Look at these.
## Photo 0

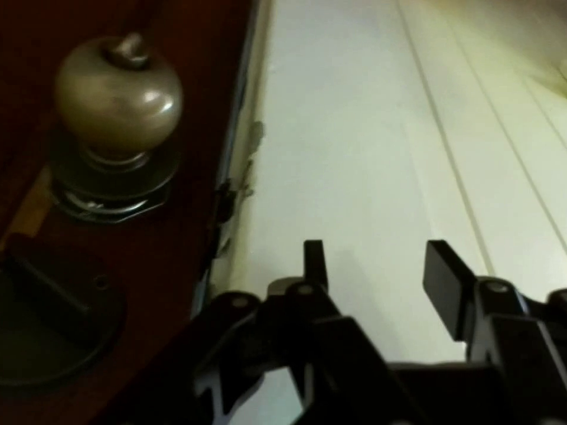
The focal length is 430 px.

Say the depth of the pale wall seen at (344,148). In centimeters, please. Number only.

27.1

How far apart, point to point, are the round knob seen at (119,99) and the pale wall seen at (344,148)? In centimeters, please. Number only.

13.6

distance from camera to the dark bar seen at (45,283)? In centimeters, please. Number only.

17.9

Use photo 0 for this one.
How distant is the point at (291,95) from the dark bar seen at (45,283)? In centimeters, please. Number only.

18.5

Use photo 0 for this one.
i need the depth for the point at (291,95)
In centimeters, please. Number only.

29.0

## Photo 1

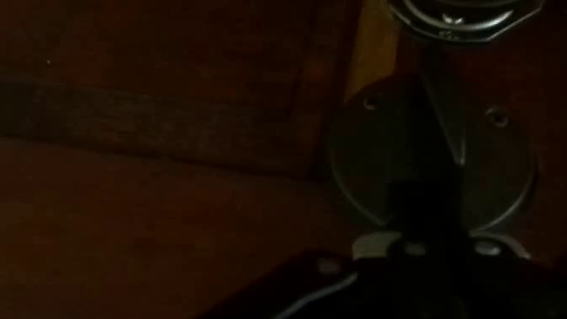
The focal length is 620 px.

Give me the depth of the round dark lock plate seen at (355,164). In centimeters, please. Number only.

19.2

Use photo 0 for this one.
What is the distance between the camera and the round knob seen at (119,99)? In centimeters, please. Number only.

18.9

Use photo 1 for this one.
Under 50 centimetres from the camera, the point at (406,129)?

Yep.

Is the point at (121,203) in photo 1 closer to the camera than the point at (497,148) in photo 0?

Yep.

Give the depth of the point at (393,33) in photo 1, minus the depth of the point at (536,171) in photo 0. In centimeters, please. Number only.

-11.9

